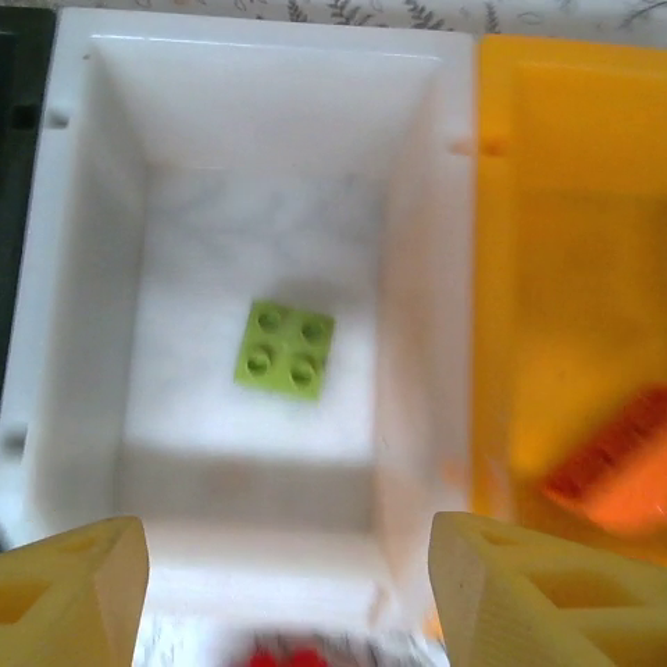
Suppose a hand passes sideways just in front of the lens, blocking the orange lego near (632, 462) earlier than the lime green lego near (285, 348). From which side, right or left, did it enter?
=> right
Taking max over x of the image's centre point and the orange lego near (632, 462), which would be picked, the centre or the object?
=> the object
